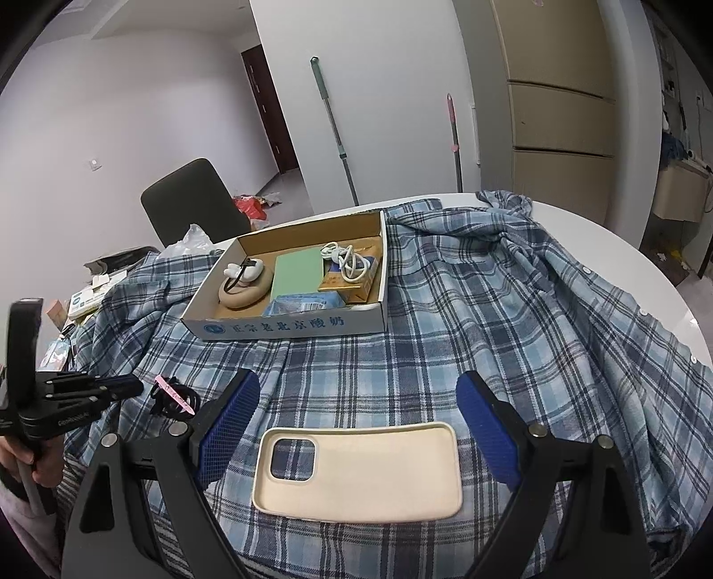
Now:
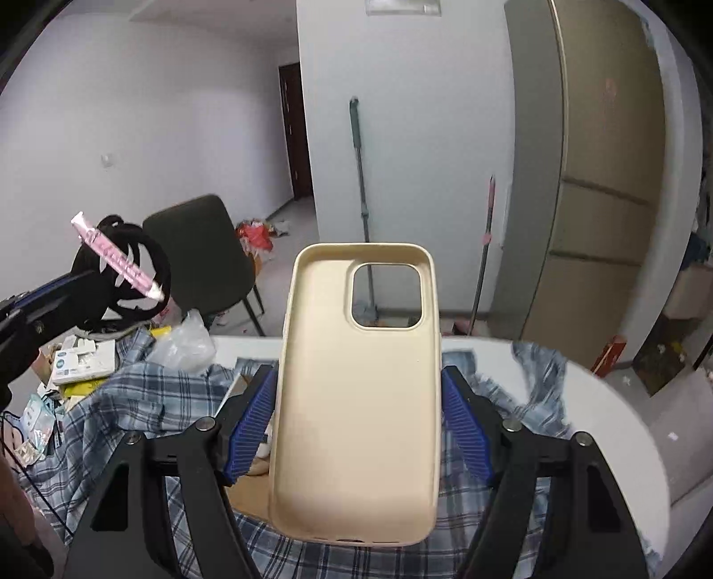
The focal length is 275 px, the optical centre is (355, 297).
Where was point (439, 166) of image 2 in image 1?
[403, 100]
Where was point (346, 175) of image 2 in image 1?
[319, 124]
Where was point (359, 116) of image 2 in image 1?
[321, 71]
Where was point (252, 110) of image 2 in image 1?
[223, 96]
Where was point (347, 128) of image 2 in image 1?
[312, 82]
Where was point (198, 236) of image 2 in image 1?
[193, 196]
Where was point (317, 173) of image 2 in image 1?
[293, 127]
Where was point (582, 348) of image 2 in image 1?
hidden
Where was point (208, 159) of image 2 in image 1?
[190, 147]
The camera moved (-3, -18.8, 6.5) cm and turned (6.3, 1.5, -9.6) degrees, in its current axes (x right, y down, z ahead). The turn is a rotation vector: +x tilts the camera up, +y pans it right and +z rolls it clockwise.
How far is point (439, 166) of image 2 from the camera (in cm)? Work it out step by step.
In image 1: (403, 100)
Lens distortion: too large to triangulate
Depth by eye: about 107.8 cm
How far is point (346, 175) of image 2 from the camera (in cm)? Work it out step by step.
In image 1: (319, 124)
Lens distortion: too large to triangulate
Depth by eye: about 117.6 cm
